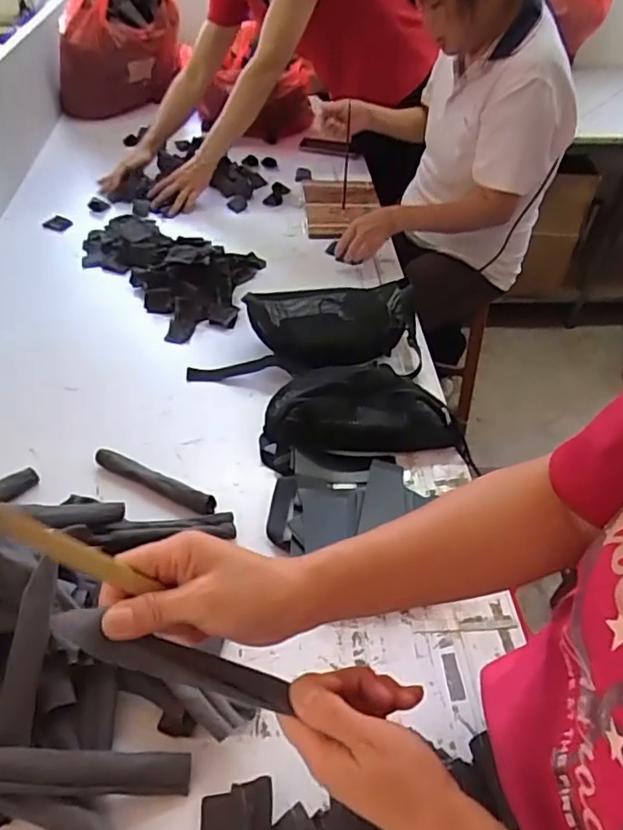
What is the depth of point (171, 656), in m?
0.354
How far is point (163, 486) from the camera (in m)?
0.804
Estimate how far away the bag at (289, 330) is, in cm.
101.8
